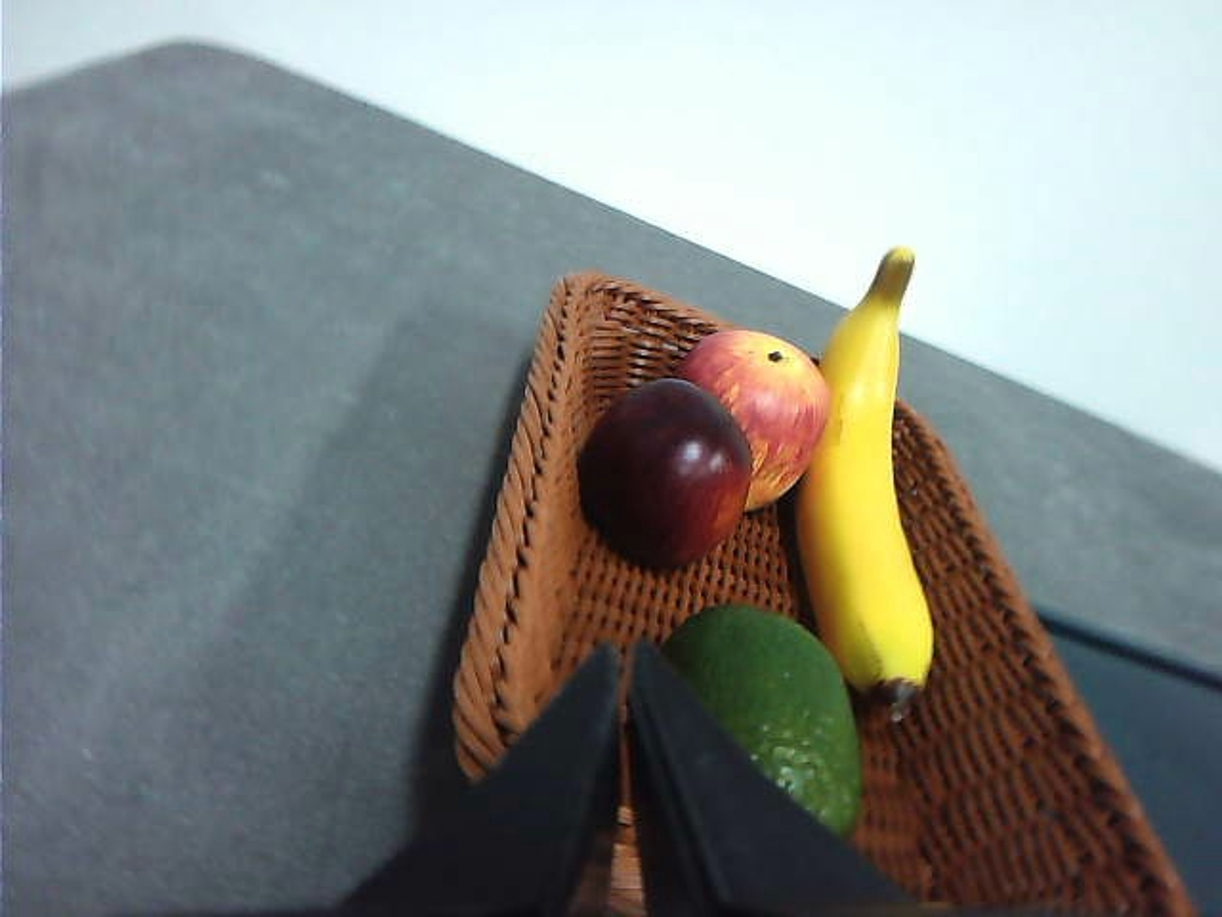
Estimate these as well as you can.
The dark red-purple fruit at column 663, row 463 is the destination. Which way should the brown wicker basket at column 999, row 797 be pushed: left or right? Left
Can you tell me if the dark red-purple fruit at column 663, row 463 is narrow enough for a gripper that opens to 3.5cm? Yes or no? No
To bring the red apple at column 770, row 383 to the brown wicker basket at column 999, row 797, should the robot move it toward the left or the right side of the image? Right
From the banana, is the brown wicker basket at column 999, row 797 down or up in the frame? Down
State whether the banana lies to the right or left of the dark red-purple fruit at column 663, row 463 as seen in the image. Right
For reaching the brown wicker basket at column 999, row 797, does the red apple go up or down in the picture? Down
On the screen, to get to the dark red-purple fruit at column 663, row 463, which vertical direction does the brown wicker basket at column 999, row 797 need to take? Up
